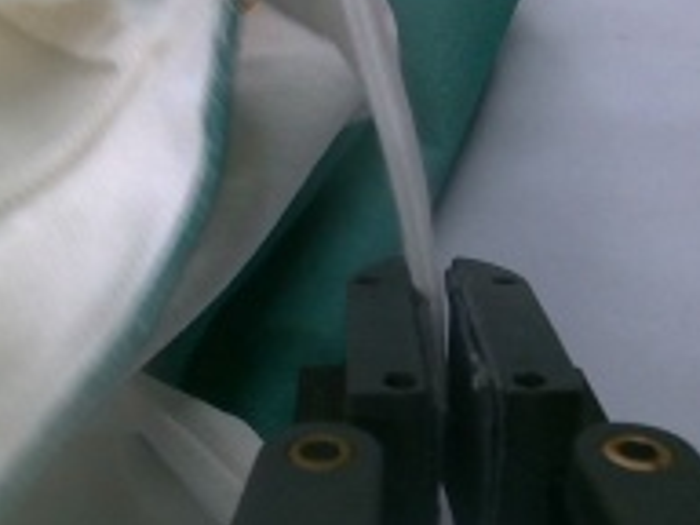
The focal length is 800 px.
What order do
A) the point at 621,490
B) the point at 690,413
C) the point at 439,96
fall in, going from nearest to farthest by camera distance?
the point at 621,490
the point at 690,413
the point at 439,96

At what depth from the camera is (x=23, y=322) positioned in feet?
0.261

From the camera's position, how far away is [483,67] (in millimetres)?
187

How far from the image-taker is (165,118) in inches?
3.52

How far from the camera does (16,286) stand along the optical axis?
81 millimetres

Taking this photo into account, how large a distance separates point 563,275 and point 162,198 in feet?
0.367

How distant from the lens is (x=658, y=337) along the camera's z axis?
16.0 cm

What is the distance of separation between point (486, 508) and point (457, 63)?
124 millimetres

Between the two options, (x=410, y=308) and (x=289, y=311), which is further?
(x=289, y=311)

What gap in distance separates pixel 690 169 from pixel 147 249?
0.140m

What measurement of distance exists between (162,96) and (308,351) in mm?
73

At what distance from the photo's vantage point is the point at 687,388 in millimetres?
153

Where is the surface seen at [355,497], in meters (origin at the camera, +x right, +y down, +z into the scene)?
(0.000, 0.019, 0.065)

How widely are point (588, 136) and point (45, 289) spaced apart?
14.8cm

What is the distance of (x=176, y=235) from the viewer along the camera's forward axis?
8.5cm

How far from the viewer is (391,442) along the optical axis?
3.08 inches

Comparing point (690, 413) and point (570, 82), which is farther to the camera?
point (570, 82)

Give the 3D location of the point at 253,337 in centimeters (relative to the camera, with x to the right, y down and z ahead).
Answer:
(-1.9, 1.5, 15.7)

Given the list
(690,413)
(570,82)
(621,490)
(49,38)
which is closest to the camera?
(621,490)

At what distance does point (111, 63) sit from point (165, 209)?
0.078ft

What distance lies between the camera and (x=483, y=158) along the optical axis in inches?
7.86

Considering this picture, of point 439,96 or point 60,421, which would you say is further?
point 439,96

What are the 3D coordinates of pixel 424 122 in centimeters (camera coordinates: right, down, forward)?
(1.7, -3.1, 17.8)
